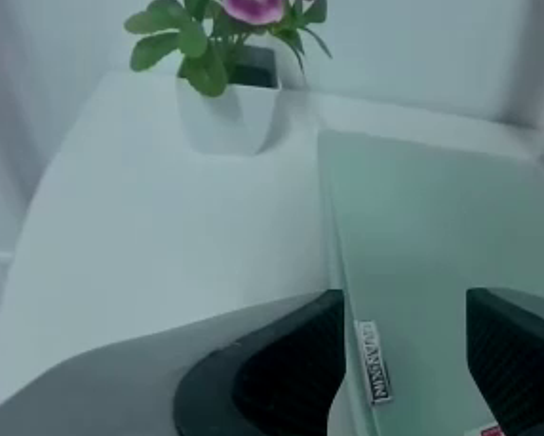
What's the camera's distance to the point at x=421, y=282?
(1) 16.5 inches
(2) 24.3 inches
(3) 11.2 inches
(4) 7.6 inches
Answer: 4
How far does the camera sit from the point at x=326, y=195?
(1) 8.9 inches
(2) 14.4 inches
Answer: 1
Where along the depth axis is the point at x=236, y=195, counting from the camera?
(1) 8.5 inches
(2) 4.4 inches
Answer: 1
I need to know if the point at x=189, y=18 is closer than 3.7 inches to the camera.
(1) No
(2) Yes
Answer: 1
